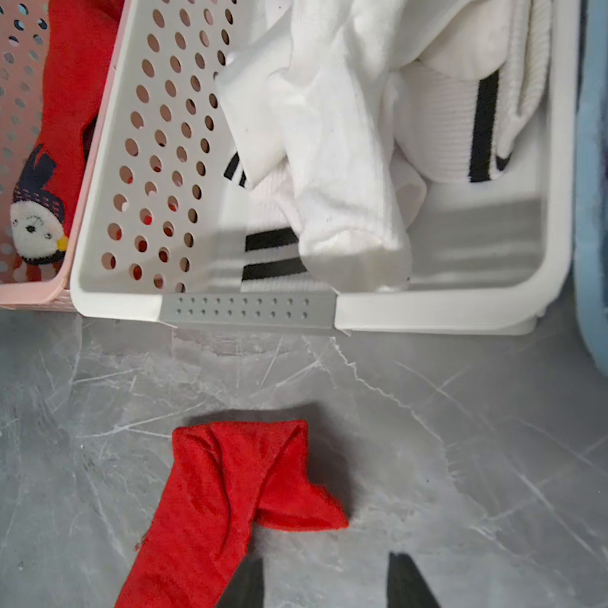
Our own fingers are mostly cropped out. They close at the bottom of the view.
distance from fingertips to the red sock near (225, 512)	5.4 in
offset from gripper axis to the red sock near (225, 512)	1.8 in to the left and 3.4 in down
